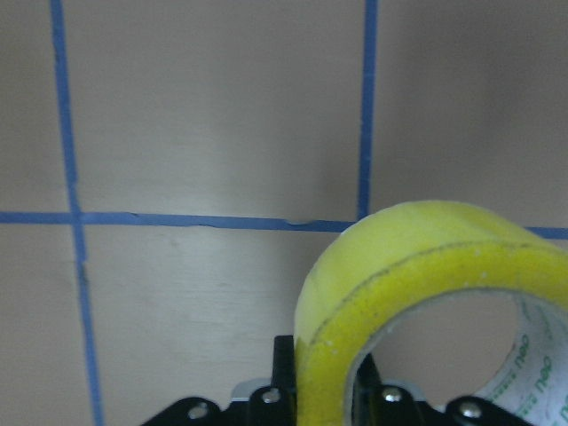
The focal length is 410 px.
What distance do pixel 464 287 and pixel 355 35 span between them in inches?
9.88

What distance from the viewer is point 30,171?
33.3cm

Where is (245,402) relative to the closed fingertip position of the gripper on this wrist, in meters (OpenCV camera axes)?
(-0.024, -0.005, -0.046)

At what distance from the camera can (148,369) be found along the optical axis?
14.41 inches

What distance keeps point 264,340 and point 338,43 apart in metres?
0.25

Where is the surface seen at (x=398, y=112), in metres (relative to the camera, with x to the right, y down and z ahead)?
(0.088, -0.080, 0.323)

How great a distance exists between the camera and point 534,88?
0.32 metres

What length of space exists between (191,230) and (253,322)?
0.316ft

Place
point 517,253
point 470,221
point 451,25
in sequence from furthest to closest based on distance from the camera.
1. point 451,25
2. point 470,221
3. point 517,253

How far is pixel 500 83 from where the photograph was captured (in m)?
0.32

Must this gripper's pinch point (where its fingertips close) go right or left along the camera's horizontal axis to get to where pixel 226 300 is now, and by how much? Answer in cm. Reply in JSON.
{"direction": "left", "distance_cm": 6.4}

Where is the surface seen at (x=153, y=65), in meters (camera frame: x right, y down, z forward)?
(-0.102, -0.115, 0.317)

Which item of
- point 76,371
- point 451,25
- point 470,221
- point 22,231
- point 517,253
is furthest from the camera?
point 76,371

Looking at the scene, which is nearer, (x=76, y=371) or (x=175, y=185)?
(x=175, y=185)

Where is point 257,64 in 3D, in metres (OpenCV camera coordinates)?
(-0.022, -0.116, 0.316)

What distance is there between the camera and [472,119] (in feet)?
1.06

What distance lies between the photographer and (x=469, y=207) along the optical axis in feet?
0.54

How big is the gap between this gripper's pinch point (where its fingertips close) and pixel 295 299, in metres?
0.19

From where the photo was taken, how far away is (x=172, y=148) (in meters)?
0.33

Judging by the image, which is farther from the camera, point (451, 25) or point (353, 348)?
point (451, 25)

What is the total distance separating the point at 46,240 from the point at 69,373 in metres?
0.12

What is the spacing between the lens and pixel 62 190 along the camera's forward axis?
0.34m

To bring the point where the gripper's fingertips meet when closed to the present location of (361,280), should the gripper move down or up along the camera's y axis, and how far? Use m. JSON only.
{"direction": "up", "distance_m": 0.038}

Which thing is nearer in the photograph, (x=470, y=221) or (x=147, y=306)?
(x=470, y=221)

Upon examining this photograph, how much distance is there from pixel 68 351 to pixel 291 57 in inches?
12.41

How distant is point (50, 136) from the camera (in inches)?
12.90

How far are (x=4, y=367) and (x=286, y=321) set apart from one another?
10.08 inches
